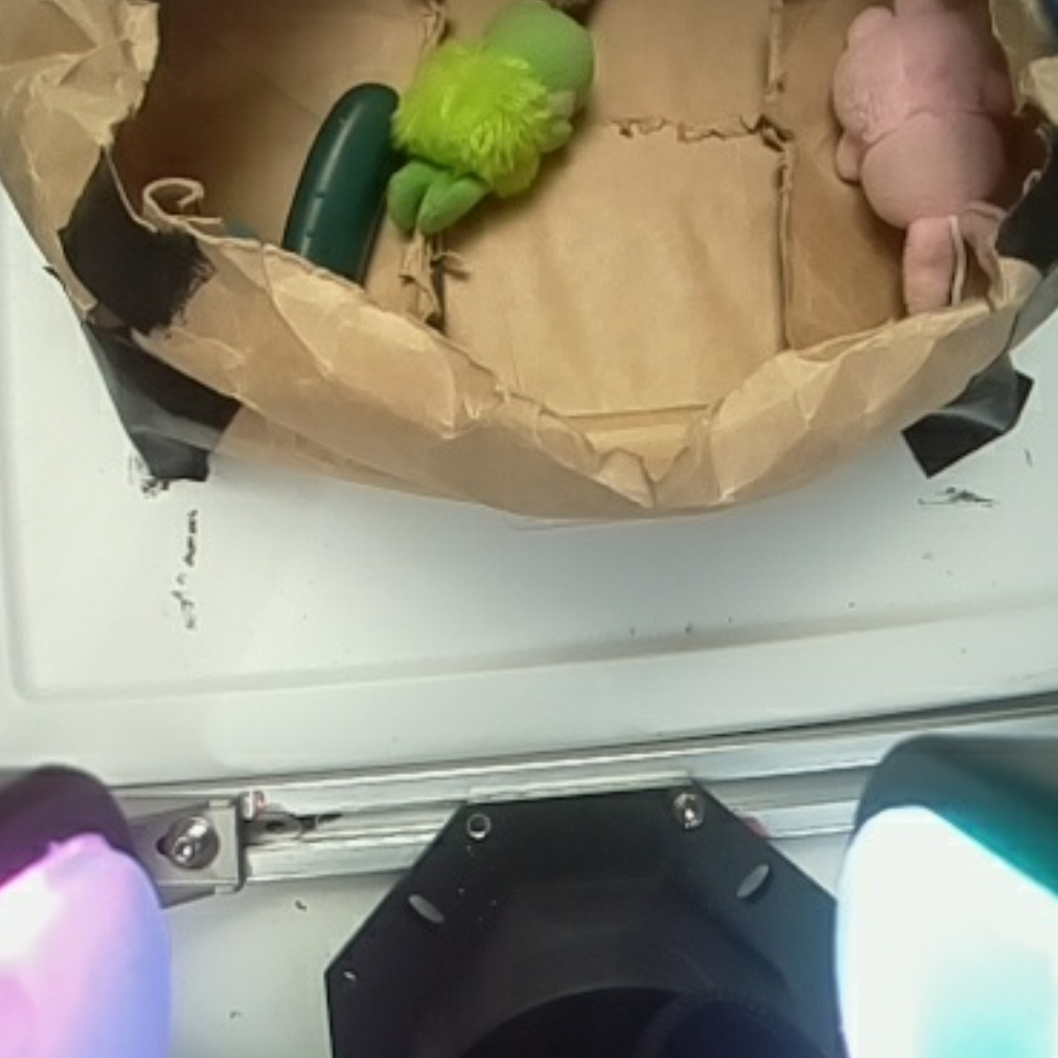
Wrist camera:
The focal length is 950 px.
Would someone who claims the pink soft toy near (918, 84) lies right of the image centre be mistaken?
no
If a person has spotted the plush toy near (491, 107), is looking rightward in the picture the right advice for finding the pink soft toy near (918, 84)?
yes
